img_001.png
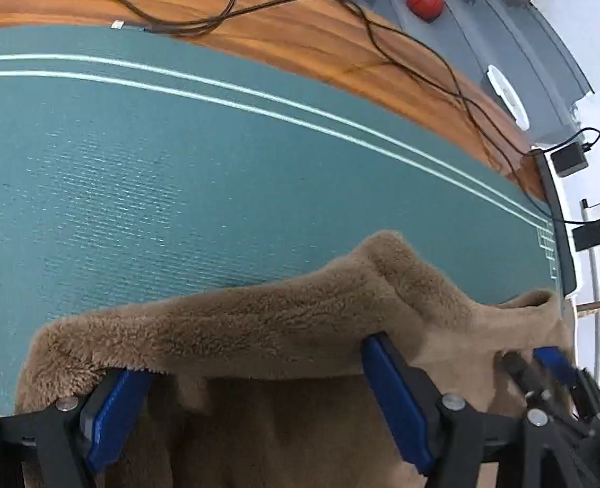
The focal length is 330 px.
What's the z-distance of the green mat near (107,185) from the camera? 12.9 centimeters
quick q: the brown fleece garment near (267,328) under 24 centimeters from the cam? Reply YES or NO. YES
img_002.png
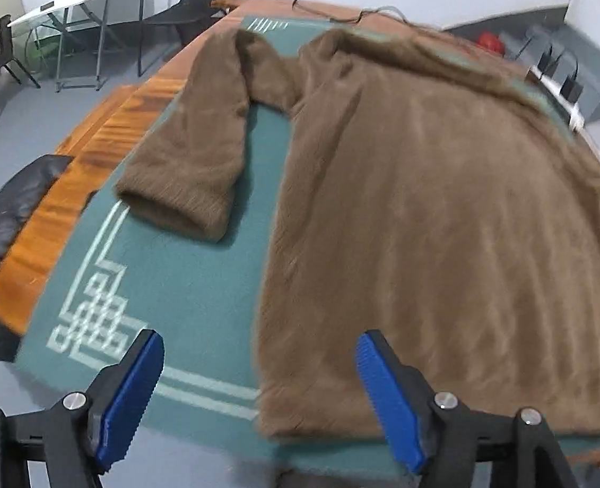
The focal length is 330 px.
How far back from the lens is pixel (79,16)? 141.7 centimeters
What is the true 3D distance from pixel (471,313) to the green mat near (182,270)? 24.2 centimeters
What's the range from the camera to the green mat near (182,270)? 24.6 centimeters
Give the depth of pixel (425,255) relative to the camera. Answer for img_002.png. 26.8 centimeters
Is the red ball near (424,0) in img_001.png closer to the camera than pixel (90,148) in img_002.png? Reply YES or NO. NO
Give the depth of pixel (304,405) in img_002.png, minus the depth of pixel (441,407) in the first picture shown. 11.4 centimeters
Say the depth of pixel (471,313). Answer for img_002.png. 24.4 centimeters
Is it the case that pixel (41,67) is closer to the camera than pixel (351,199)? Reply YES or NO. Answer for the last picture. NO
